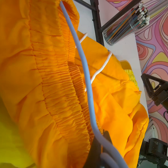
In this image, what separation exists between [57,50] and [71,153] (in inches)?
4.50

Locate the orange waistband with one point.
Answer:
(58, 81)

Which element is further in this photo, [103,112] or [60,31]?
[103,112]

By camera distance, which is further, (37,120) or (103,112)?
(103,112)

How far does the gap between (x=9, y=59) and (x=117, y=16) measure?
0.349 meters

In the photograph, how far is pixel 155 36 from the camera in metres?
0.591

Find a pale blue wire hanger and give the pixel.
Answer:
(86, 70)

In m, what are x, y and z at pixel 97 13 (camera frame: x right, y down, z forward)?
(0.062, -0.290, 0.406)

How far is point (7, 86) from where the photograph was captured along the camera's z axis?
0.118 meters

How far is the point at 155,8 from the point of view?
1.864ft

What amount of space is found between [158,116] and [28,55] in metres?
0.814

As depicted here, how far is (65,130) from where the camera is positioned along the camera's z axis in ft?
0.369

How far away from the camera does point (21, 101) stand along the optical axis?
0.380 ft

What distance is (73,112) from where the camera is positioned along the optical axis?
0.376 feet

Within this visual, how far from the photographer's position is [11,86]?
4.63 inches

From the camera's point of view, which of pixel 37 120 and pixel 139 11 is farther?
pixel 139 11

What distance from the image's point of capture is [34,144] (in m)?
0.108

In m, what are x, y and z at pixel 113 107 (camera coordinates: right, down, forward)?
(0.057, 0.043, 0.173)

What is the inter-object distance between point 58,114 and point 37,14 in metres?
0.110
